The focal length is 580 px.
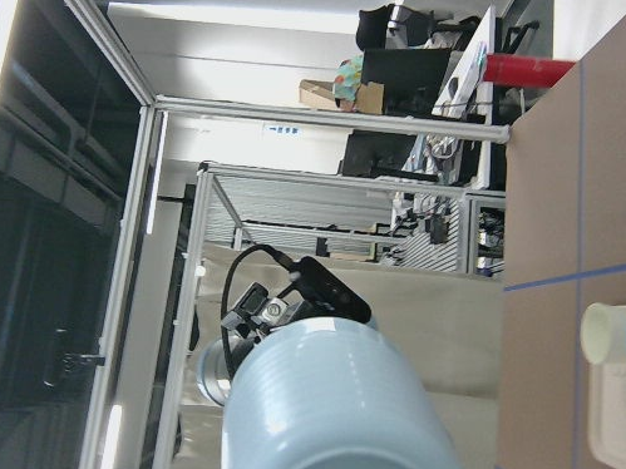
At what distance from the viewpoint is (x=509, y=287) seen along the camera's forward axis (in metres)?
1.361

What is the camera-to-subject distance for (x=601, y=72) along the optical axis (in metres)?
0.995

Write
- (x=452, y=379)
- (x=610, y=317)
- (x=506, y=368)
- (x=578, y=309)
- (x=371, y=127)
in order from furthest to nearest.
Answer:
(x=452, y=379), (x=371, y=127), (x=506, y=368), (x=578, y=309), (x=610, y=317)

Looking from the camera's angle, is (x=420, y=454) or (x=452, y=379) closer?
(x=420, y=454)

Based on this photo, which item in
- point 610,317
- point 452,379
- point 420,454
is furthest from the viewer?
point 452,379

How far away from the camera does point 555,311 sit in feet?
3.619

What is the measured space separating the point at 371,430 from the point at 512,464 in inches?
49.43

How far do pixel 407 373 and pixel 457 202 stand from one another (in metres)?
1.987

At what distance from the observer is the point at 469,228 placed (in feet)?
6.665

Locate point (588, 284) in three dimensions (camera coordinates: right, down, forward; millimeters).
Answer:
(455, 81, 976)

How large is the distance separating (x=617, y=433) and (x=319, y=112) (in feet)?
3.084

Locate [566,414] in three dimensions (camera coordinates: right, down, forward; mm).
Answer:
(433, 307, 1019)

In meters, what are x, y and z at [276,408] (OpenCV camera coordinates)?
(-0.010, 0.048, 0.161)

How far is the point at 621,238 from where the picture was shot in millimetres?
887

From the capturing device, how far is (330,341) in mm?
201

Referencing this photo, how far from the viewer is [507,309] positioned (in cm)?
136.9

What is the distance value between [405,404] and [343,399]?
0.058ft

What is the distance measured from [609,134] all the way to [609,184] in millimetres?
84

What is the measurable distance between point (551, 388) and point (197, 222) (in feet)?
4.289

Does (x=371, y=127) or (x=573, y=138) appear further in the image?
(x=371, y=127)

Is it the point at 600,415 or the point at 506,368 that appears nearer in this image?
the point at 600,415

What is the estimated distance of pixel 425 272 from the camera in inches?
77.71

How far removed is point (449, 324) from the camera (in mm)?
1964
